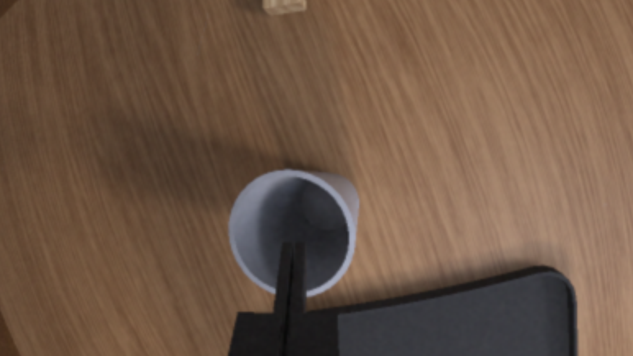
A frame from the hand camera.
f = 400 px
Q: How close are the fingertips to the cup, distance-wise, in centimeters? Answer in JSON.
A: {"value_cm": 12.6}
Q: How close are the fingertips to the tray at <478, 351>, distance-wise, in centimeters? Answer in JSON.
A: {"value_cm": 21.9}
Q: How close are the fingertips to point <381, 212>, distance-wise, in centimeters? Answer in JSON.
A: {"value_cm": 14.8}
